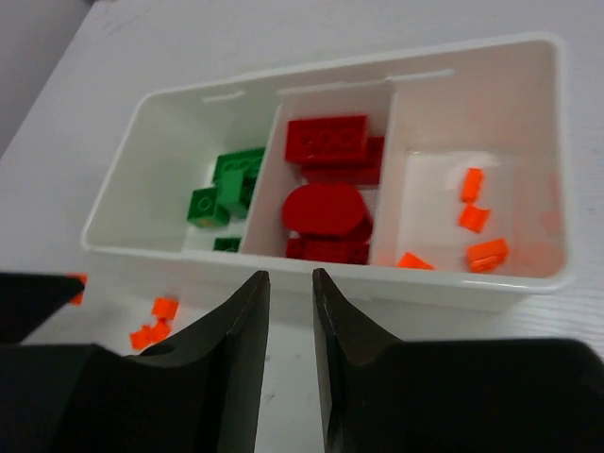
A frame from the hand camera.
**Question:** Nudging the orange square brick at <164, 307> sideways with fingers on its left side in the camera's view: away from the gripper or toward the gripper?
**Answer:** toward the gripper

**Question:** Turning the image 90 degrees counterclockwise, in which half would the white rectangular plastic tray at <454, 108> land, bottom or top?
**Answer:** top

